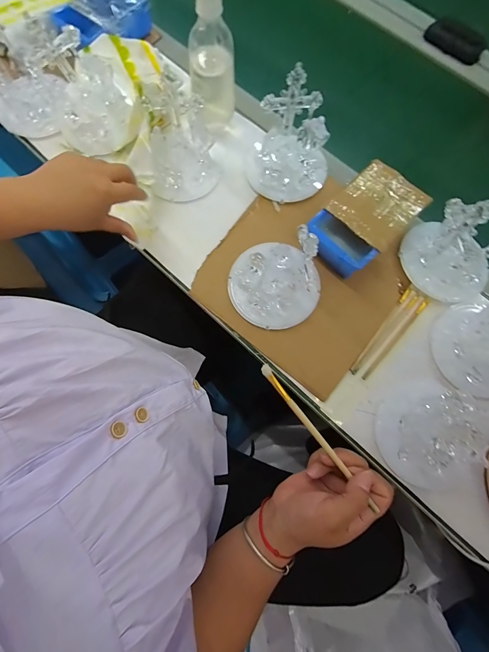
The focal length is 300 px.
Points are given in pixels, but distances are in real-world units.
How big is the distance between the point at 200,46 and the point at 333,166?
0.836 feet

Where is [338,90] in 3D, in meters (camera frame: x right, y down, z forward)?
(0.221, -0.552, 0.706)

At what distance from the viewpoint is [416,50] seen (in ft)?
1.962

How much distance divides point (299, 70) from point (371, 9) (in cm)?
42.7

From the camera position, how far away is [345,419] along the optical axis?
40.7 cm

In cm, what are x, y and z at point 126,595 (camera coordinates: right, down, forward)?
(-7.4, 16.8, 18.8)

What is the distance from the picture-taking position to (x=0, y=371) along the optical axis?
19.9cm

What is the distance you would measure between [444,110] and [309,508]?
77.3cm

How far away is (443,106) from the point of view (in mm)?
616

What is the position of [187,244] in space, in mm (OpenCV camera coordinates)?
(-88, -126, 459)

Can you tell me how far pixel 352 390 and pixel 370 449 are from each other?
7.7cm

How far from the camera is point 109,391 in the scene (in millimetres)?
248

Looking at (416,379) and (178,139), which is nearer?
(416,379)

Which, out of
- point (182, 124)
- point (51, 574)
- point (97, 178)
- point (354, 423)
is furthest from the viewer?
point (182, 124)

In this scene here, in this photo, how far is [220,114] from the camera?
483 millimetres

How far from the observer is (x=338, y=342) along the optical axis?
427 millimetres

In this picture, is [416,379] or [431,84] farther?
[431,84]

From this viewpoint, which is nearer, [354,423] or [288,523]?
[288,523]

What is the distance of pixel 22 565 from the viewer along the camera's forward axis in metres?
0.162

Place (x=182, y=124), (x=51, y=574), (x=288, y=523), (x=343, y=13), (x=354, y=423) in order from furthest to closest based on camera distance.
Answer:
(x=343, y=13), (x=182, y=124), (x=354, y=423), (x=288, y=523), (x=51, y=574)

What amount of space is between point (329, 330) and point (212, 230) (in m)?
0.233

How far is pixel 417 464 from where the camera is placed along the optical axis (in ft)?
1.269

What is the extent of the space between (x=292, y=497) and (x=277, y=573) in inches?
2.96
